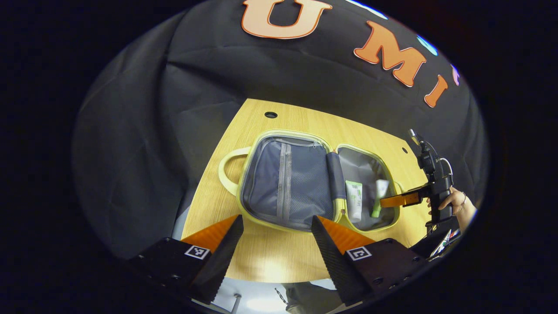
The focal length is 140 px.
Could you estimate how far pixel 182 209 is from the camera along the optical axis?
873 mm

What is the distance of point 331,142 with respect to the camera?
55.0 cm

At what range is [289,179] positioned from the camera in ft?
1.075

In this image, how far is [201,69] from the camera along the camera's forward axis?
464 millimetres

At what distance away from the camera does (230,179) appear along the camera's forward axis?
346 millimetres

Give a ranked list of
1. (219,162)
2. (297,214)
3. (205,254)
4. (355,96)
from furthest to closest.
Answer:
(355,96) → (219,162) → (297,214) → (205,254)

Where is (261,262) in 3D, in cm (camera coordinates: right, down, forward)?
(-3.5, 24.2, 21.4)

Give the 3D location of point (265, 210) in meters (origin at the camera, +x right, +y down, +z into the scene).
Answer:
(-0.026, 0.119, 0.268)

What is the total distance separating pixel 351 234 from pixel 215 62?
0.754m

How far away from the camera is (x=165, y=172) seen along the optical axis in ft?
2.042

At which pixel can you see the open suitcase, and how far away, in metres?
(305, 183), 0.325 metres

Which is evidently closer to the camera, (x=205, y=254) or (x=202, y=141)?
(x=205, y=254)

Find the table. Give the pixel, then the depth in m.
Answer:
(261, 261), 0.215 m

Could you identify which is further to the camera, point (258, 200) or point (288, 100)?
point (288, 100)

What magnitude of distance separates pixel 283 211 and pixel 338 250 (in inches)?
8.05

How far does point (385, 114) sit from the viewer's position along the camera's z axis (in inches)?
23.42

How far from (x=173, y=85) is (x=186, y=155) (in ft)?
1.575

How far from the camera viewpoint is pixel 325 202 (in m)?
0.294

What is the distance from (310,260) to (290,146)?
13.66 inches
